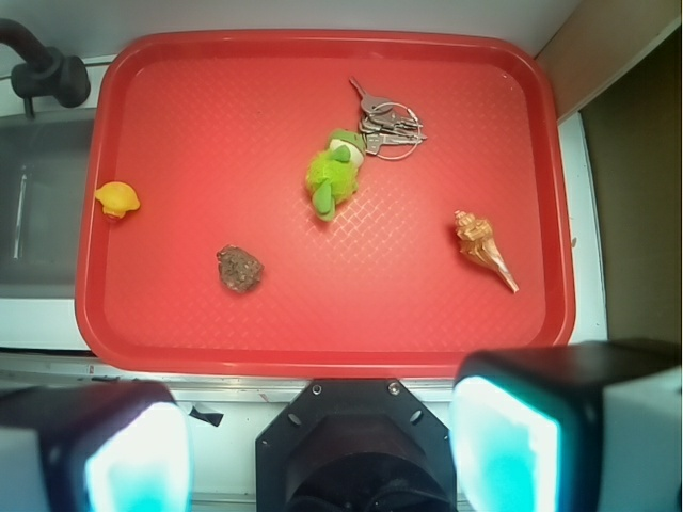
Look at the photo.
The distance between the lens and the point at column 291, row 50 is 0.317 meters.
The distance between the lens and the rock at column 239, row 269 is 0.275 meters.
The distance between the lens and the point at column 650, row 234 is 0.257 meters.
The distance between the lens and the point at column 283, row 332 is 0.293 meters.
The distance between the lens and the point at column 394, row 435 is 0.231 meters.
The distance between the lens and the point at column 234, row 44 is 0.313 meters.
